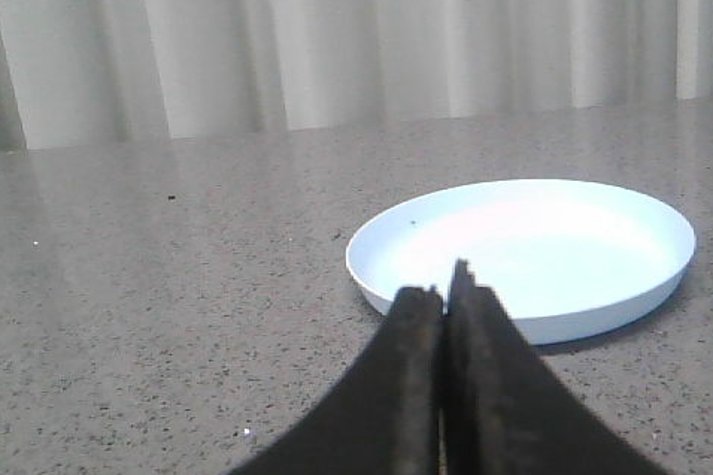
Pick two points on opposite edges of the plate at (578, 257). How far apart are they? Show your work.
True span ≈ 17.4 cm
Opposite edges: (346, 262), (688, 262)
Span in pixels = 688 − 346 = 342 px
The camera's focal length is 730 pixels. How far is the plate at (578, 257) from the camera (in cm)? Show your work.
Depth = focal length × true span / span in pixels = 730 × 17.4 / 342 = 37.1 cm
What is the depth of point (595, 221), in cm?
44.9
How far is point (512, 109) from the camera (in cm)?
78.2
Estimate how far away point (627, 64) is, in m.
0.770
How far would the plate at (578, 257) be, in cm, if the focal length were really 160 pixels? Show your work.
Depth = focal length × true span / span in pixels = 160 × 17.4 / 342 = 8.1 cm
